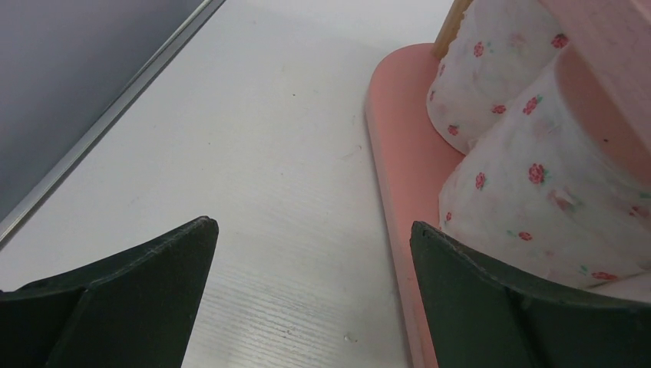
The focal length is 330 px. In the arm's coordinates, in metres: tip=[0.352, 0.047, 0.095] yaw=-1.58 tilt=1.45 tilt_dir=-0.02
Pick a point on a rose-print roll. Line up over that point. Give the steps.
Rose-print roll: pixel (541, 205)
Spot straight below the gripper: (297, 283)
Offset right in the image ≈ 0.105 m
Offset up in the image ≈ 0.011 m
Image right, in the arm's axes = (cos(yaw), sin(yaw)) = (cos(-1.58), sin(-1.58)) = (-0.009, -1.000)
Image up, in the arm's axes = (-sin(yaw), cos(yaw)) = (1.000, -0.009)
Move = offset right × image right + offset up × image up = 0.105 × (-0.009, -1.000) + 0.011 × (1.000, -0.009) = (0.010, -0.105) m
Goal = tip + move = (0.352, 0.047) + (0.010, -0.105) = (0.362, -0.058) m
Length of the move = √(0.010² + (-0.105)²) = 0.105 m
Lined up to begin with (within 0.02 m)? 0.105 ≥ 0.02, so no
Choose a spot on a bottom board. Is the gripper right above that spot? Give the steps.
Bottom board: pixel (417, 159)
Spot straight below the gripper: (297, 283)
Offset right in the image ≈ 0.087 m
Offset up in the image ≈ 0.095 m
Image right, in the arm's axes = (cos(yaw), sin(yaw)) = (cos(-1.58), sin(-1.58)) = (-0.009, -1.000)
Image up, in the arm's axes = (-sin(yaw), cos(yaw)) = (1.000, -0.009)
Move = offset right × image right + offset up × image up = 0.087 × (-0.009, -1.000) + 0.095 × (1.000, -0.009) = (0.094, -0.088) m
Goal = tip + move = (0.352, 0.047) + (0.094, -0.088) = (0.446, -0.041) m
Length of the move = √(0.094² + (-0.088)²) = 0.129 m
Lined up (within 0.02 m)? 0.129 ≥ 0.02, so no
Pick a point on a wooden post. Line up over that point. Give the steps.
Wooden post: pixel (448, 26)
Spot straight below the gripper: (297, 283)
Offset right in the image ≈ 0.118 m
Offset up in the image ≈ 0.217 m
Image right, in the arm's axes = (cos(yaw), sin(yaw)) = (cos(-1.58), sin(-1.58)) = (-0.009, -1.000)
Image up, in the arm's axes = (-sin(yaw), cos(yaw)) = (1.000, -0.009)
Move = offset right × image right + offset up × image up = 0.118 × (-0.009, -1.000) + 0.217 × (1.000, -0.009) = (0.216, -0.120) m
Goal = tip + move = (0.352, 0.047) + (0.216, -0.120) = (0.568, -0.073) m
Length of the move = √(0.216² + (-0.120)²) = 0.247 m
Lined up to begin with (within 0.02 m)? 0.247 ≥ 0.02, so no
